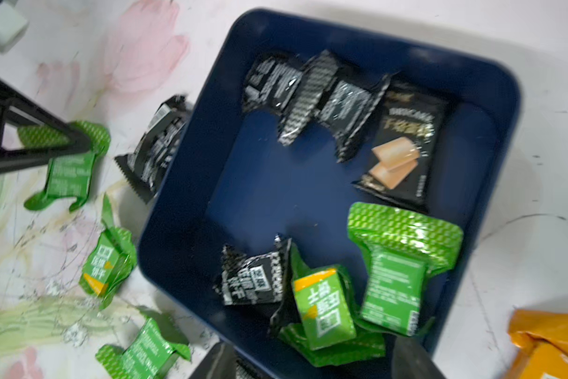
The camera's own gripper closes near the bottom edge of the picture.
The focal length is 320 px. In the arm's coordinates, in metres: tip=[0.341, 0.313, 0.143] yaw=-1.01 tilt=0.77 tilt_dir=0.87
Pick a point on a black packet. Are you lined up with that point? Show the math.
Black packet: at (413, 110)
Going straight down, the gripper lands at: (360, 314)
Error right in the image ≈ 0.040 m
Error up in the image ≈ 0.120 m
Image right, in the arm's axes = (cos(yaw), sin(yaw)) = (cos(-1.01), sin(-1.01)) = (0.532, -0.847)
Image up, in the arm's axes = (-sin(yaw), cos(yaw)) = (0.847, 0.532)
Move = error right × image right + error up × image up = 0.040 × (0.532, -0.847) + 0.120 × (0.847, 0.532) = (0.123, 0.030) m
Target = tip + move = (0.341, 0.313) + (0.123, 0.030) = (0.464, 0.343) m
Distance to move = √(0.123² + 0.030²) = 0.127 m
Lined up (within 0.02 m)? 0.127 ≥ 0.02, so no
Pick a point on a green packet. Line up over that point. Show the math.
Green packet: at (410, 245)
Going straight down, the gripper lands at: (360, 314)
Error right in the image ≈ 0.032 m
Error up in the image ≈ 0.038 m
Image right, in the arm's axes = (cos(yaw), sin(yaw)) = (cos(-1.01), sin(-1.01)) = (0.532, -0.847)
Image up, in the arm's axes = (-sin(yaw), cos(yaw)) = (0.847, 0.532)
Move = error right × image right + error up × image up = 0.032 × (0.532, -0.847) + 0.038 × (0.847, 0.532) = (0.049, -0.007) m
Target = tip + move = (0.341, 0.313) + (0.049, -0.007) = (0.390, 0.306) m
Distance to move = √(0.049² + (-0.007)²) = 0.049 m
Lined up before moving (within 0.02 m)? 0.049 ≥ 0.02, so no
